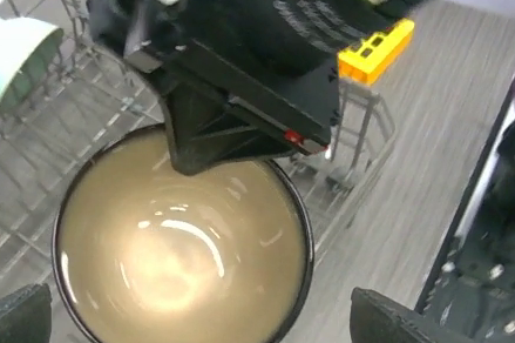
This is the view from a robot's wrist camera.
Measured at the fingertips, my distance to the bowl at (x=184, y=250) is 13.7cm.
